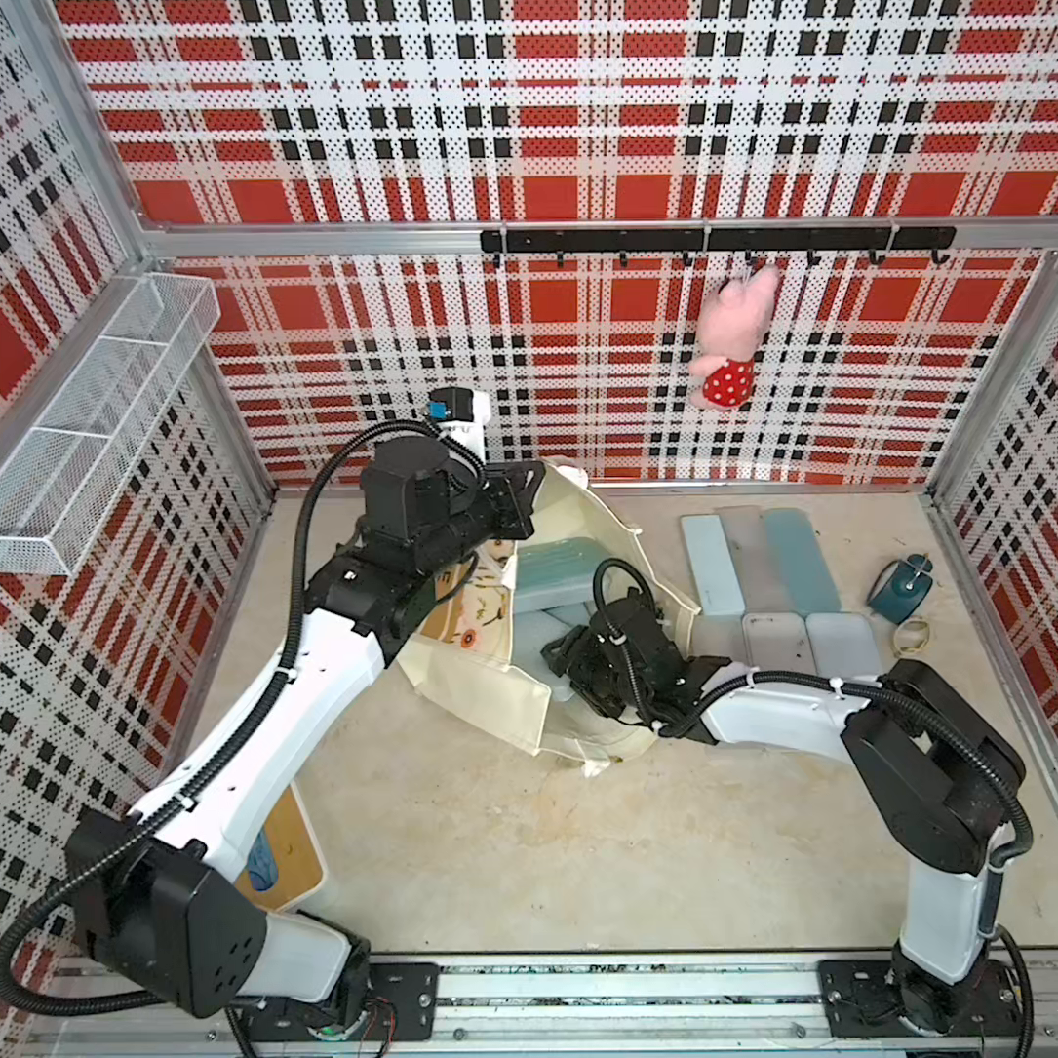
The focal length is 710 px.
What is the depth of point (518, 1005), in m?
0.756
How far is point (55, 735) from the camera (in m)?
0.776
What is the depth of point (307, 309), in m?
1.014
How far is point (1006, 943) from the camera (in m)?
0.697
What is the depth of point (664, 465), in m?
1.276
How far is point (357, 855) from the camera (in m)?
0.844
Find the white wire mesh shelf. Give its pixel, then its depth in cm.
(41, 515), 69.4 cm
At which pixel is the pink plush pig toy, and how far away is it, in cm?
(731, 321), 93.3 cm
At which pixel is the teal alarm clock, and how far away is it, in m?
(900, 588), 1.000 m
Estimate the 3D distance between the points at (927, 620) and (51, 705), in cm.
111.1
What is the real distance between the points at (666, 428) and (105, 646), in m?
0.870
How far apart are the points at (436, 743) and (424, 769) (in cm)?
3.5
